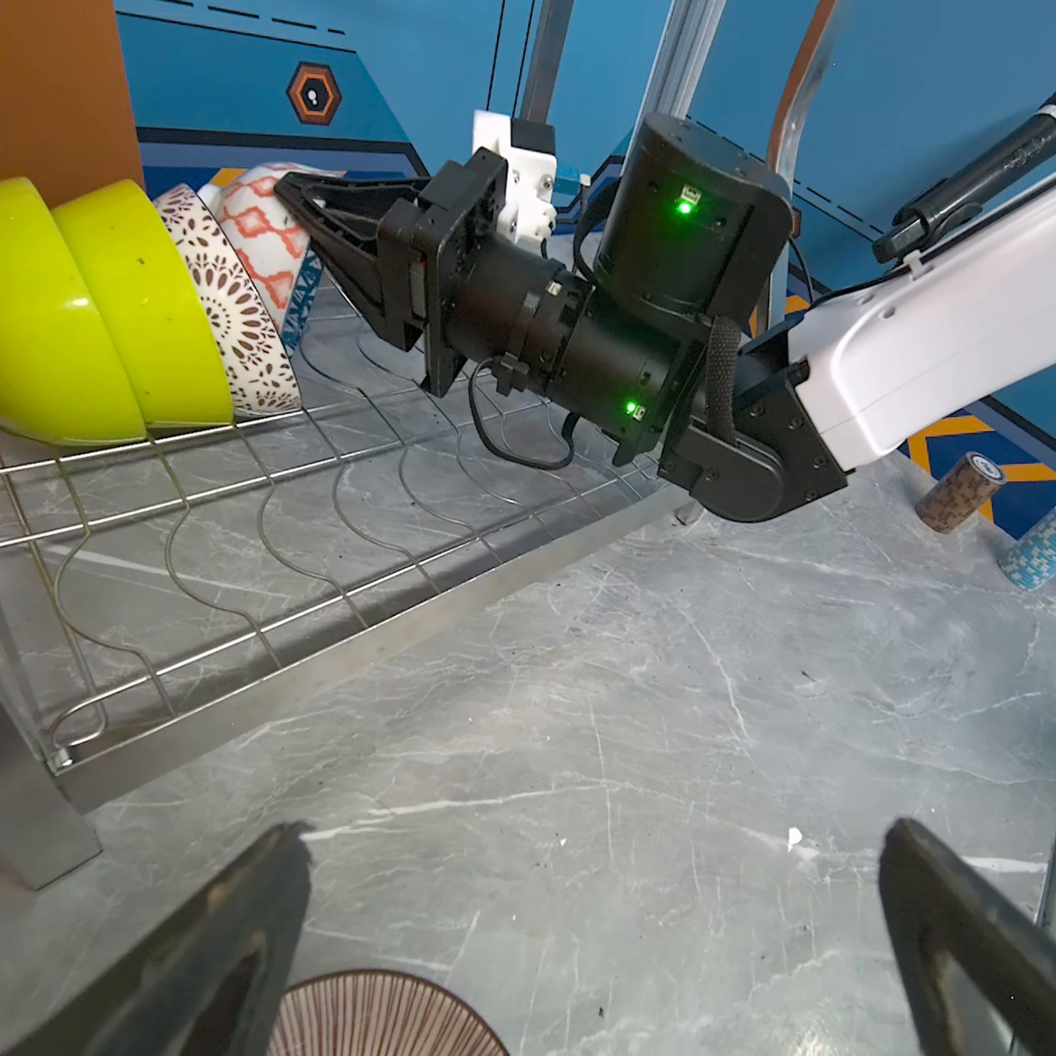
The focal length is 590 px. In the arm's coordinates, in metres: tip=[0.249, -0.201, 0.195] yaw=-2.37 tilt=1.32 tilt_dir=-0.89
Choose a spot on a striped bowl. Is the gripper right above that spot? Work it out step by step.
Striped bowl: pixel (387, 1016)
Where the gripper would land: (464, 1018)
Offset right in the picture ≈ -0.022 m
Offset up in the picture ≈ 0.002 m
Picture right, in the arm's axes = (cos(yaw), sin(yaw)) = (cos(-2.37), sin(-2.37)) = (-0.717, -0.697)
Picture up, in the arm's axes = (-sin(yaw), cos(yaw)) = (0.697, -0.717)
Move = offset right × picture right + offset up × picture up = -0.022 × (-0.717, -0.697) + 0.002 × (0.697, -0.717) = (0.017, 0.014) m
New position = tip + move = (0.249, -0.201) + (0.017, 0.014) = (0.266, -0.187) m
Distance to move = √(0.017² + 0.014²) = 0.022 m
Lined up (within 0.02 m)? 0.022 ≥ 0.02, so no
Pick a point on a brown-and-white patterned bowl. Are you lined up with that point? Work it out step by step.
Brown-and-white patterned bowl: pixel (231, 310)
Where the gripper would land: (464, 1018)
Offset right in the picture ≈ -0.157 m
Offset up in the picture ≈ 0.229 m
Picture right, in the arm's axes = (cos(yaw), sin(yaw)) = (cos(-2.37), sin(-2.37)) = (-0.717, -0.697)
Picture up, in the arm's axes = (-sin(yaw), cos(yaw)) = (0.697, -0.717)
Move = offset right × picture right + offset up × picture up = -0.157 × (-0.717, -0.697) + 0.229 × (0.697, -0.717) = (0.272, -0.055) m
New position = tip + move = (0.249, -0.201) + (0.272, -0.055) = (0.521, -0.256) m
Distance to move = √(0.272² + (-0.055)²) = 0.278 m
Lined up (within 0.02 m)? 0.278 ≥ 0.02, so no
